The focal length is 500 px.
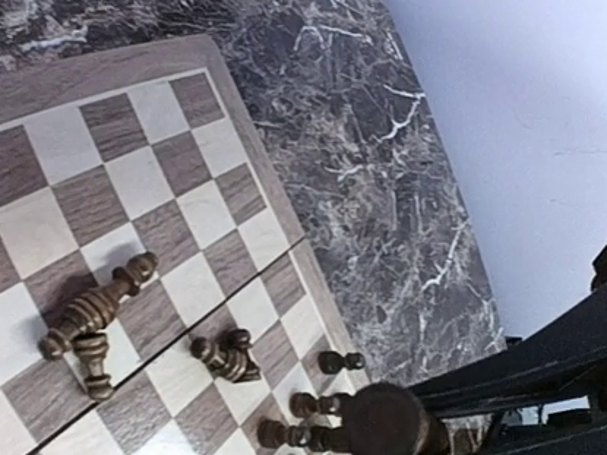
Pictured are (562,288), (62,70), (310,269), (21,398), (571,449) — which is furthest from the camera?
(562,288)

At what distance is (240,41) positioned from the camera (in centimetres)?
35.7

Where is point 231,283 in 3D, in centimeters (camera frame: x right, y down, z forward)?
(-3.8, 3.0, 26.4)

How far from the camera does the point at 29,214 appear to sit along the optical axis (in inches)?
7.26

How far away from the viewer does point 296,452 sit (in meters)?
0.27

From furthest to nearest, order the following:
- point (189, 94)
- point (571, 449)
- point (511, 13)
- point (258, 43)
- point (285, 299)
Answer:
point (511, 13) → point (258, 43) → point (285, 299) → point (189, 94) → point (571, 449)

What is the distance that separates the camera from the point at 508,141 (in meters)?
0.66

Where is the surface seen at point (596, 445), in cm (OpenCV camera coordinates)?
(6.7, 5.0, 9.5)

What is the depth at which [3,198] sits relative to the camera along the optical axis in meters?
0.18

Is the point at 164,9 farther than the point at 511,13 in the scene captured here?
No

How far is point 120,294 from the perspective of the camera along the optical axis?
19.8 centimetres

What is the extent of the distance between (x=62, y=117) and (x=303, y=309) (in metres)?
0.18

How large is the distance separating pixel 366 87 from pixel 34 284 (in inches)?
15.73

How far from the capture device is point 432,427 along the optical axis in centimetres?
10.1

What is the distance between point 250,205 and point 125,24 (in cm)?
13.6

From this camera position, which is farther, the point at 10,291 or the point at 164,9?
the point at 164,9

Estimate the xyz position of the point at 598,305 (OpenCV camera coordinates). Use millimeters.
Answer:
(75, 20, 111)

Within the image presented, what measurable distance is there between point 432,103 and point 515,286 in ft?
1.00

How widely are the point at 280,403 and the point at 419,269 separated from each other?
0.27 meters

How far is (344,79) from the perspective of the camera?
46.5 cm

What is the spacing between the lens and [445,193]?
598mm

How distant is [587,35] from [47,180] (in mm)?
645

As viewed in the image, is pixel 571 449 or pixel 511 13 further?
pixel 511 13
